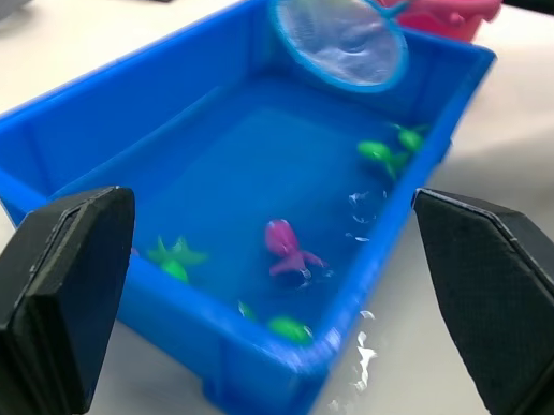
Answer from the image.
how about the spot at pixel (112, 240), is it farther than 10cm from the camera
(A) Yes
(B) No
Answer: B
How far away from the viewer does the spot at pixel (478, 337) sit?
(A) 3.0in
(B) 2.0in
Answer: A
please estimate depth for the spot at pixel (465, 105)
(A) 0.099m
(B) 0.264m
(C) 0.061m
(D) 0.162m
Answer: B
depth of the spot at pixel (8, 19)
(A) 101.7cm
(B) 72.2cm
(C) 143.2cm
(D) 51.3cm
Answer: D
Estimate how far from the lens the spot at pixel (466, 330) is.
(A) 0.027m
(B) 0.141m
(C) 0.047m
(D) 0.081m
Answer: D
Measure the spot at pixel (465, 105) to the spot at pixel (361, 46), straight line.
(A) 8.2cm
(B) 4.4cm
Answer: A
